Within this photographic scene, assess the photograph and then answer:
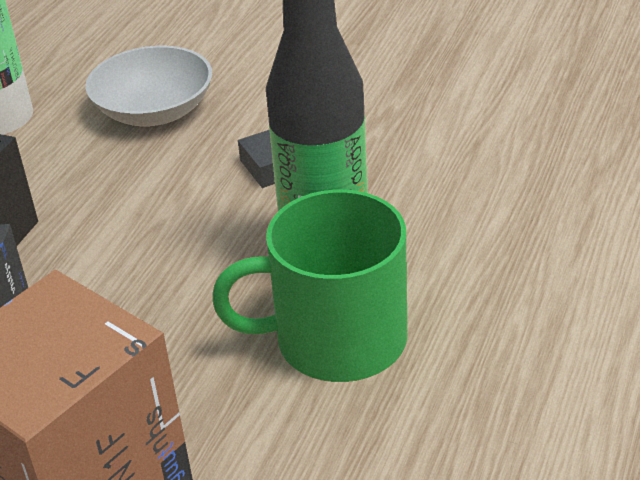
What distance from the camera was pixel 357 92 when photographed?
2.286ft

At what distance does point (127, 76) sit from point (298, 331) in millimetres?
369

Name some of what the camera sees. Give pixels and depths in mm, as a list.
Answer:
- bowl (149, 84): 972 mm

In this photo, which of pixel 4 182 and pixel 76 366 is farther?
pixel 4 182

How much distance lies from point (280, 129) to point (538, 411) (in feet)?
0.75

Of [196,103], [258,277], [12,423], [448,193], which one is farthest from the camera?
[196,103]

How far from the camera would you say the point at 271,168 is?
855mm

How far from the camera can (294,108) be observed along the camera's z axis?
0.69m

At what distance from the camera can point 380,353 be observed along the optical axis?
0.70 metres

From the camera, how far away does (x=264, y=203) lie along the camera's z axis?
0.85 m

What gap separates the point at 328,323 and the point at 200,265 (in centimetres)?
15.4

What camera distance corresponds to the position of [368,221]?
2.367ft

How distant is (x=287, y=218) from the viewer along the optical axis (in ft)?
2.32

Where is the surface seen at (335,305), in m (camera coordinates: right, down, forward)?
(0.009, 0.038, 0.666)

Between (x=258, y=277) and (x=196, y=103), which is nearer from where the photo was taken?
(x=258, y=277)

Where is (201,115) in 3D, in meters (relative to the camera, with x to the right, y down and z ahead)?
(-0.096, -0.101, 0.942)

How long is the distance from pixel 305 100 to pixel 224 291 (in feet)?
0.40

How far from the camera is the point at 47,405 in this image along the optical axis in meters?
0.45
